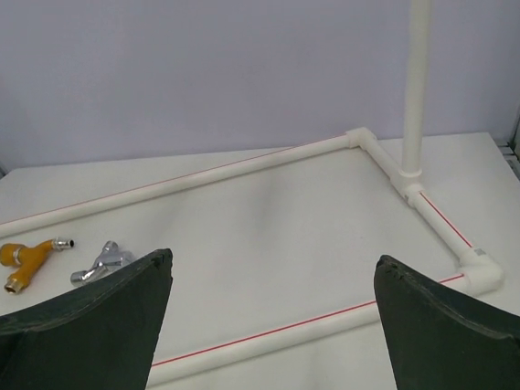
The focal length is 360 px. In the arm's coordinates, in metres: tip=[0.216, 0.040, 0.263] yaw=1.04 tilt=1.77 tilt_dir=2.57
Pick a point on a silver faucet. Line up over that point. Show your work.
Silver faucet: at (112, 259)
Spot straight below the gripper: below the picture
Offset right in the picture ≈ -0.287 m
Offset up in the picture ≈ 0.268 m
Picture right, in the arm's axes = (cos(yaw), sin(yaw)) = (cos(1.04), sin(1.04)) = (0.506, 0.862)
Picture up, in the arm's axes = (-sin(yaw), cos(yaw)) = (-0.862, 0.506)
Move = offset right × picture right + offset up × picture up = -0.287 × (0.506, 0.862) + 0.268 × (-0.862, 0.506) = (-0.376, -0.112) m
Goal = tip + move = (0.216, 0.040) + (-0.376, -0.112) = (-0.160, -0.072) m
Distance to move = √((-0.376)² + (-0.112)²) = 0.392 m
Lined up to begin with (within 0.02 m)? 0.392 ≥ 0.02, so no
